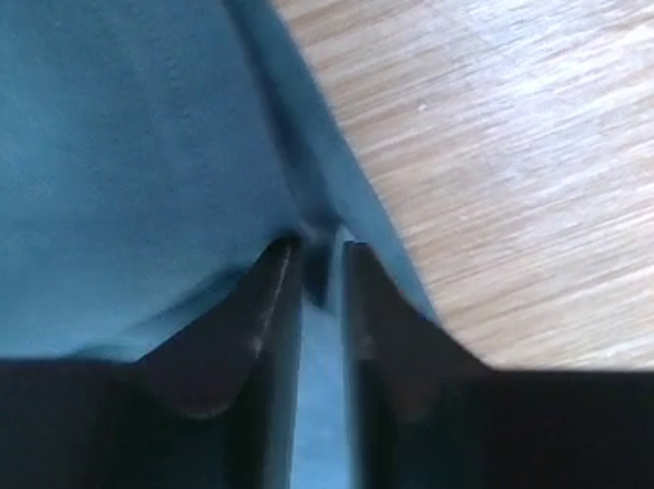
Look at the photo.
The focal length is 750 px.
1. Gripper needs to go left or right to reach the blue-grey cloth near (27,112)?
Left.
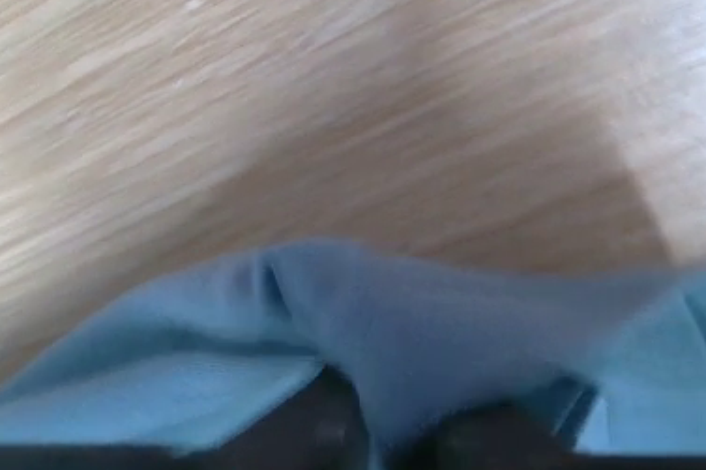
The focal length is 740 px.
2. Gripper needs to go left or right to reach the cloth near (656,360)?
Right.
